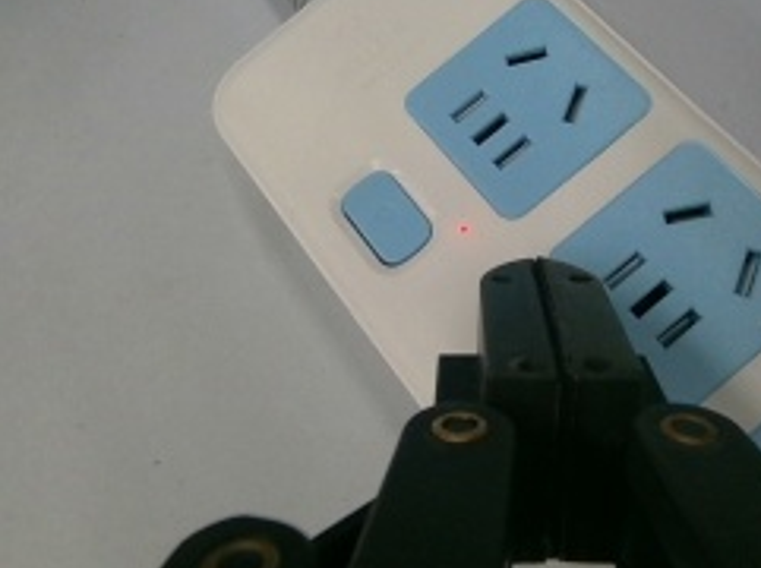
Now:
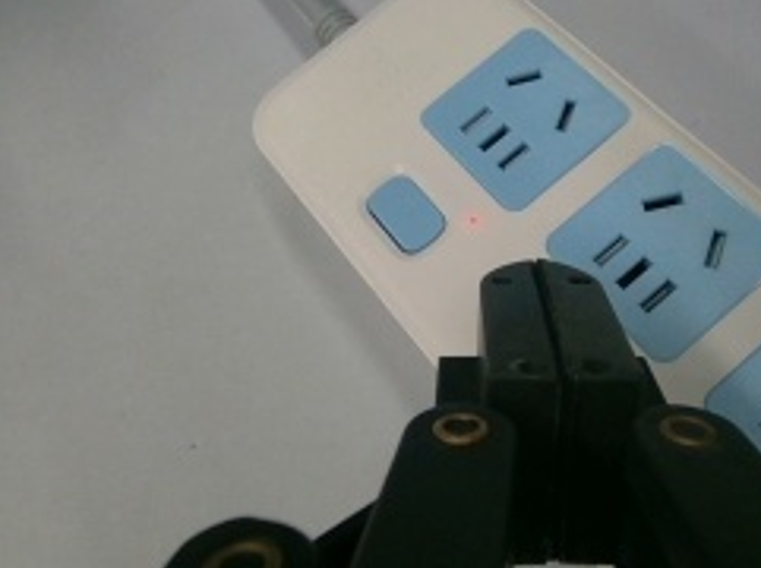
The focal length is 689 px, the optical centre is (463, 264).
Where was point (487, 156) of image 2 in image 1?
[481, 150]
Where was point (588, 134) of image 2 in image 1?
[601, 126]
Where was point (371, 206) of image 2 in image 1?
[345, 208]
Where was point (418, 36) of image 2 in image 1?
[404, 2]
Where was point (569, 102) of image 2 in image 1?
[580, 87]
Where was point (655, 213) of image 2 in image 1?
[678, 225]
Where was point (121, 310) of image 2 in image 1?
[77, 307]
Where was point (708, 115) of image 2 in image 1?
[740, 96]
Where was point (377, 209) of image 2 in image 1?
[353, 212]
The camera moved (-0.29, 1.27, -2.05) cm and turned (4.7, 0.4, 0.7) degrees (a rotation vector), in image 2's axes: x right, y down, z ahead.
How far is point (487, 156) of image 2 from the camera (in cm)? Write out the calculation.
Same point in image 1: (481, 150)
Lens distortion: small
Without the rotation = (481, 150) rotated by (-4.7, -0.4, -0.7) degrees = (475, 207)
Disparity in y = 207 - 156 = 51 px
Pixels from centre = 207 - 264 = -57 px
Depth = (focal length · move down - pixels from centre · move ahead) / disparity = (689 · 1.27 - (-57) · (-2.05)) / 51 = (875.03 - 116.85) / 51 = 758.18 / 51 = 14.9 cm
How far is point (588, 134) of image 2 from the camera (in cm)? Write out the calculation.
Same point in image 1: (601, 126)
Lens distortion: small
Without the rotation = (601, 126) rotated by (-4.7, -0.4, -0.7) degrees = (593, 182)
Disparity in y = 182 - 134 = 48 px
Pixels from centre = 182 - 264 = -82 px
Depth = (focal length · move down - pixels from centre · move ahead) / disparity = (689 · 1.27 - (-82) · (-2.05)) / 48 = (875.03 - 168.1) / 48 = 706.93 / 48 = 14.7 cm
